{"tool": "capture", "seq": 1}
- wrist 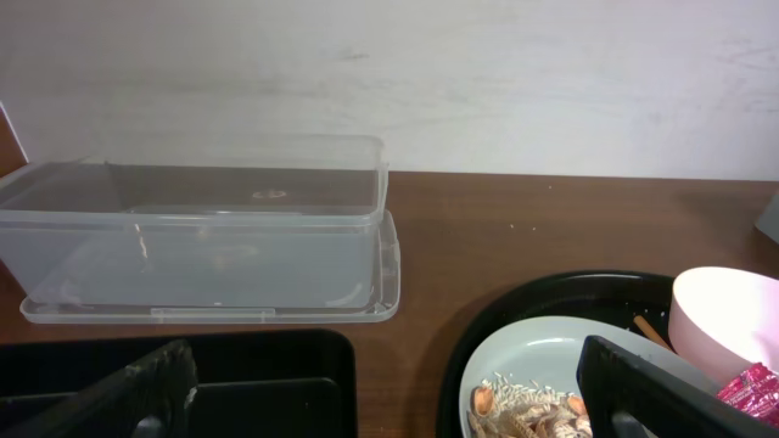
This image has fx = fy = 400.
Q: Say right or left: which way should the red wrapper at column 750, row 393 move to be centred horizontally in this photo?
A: left
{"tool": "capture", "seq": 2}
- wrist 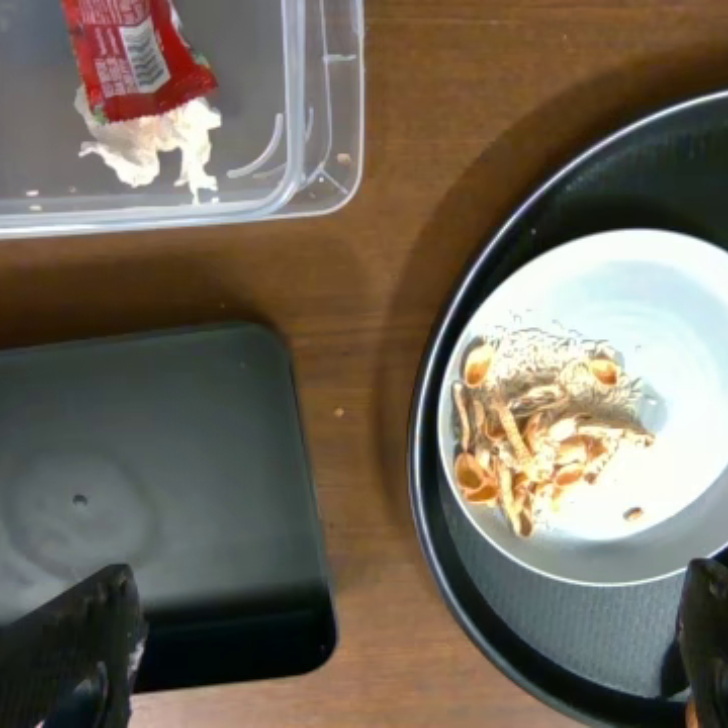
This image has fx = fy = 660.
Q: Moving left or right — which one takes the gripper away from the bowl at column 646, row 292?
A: left
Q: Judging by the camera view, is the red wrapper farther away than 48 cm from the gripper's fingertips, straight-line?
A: no
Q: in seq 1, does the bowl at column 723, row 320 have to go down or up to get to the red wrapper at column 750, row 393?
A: down
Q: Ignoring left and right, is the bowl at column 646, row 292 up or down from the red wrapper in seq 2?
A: down
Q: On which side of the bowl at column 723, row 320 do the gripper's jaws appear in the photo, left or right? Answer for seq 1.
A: left
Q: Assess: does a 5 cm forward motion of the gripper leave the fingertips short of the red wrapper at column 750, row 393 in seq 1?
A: yes
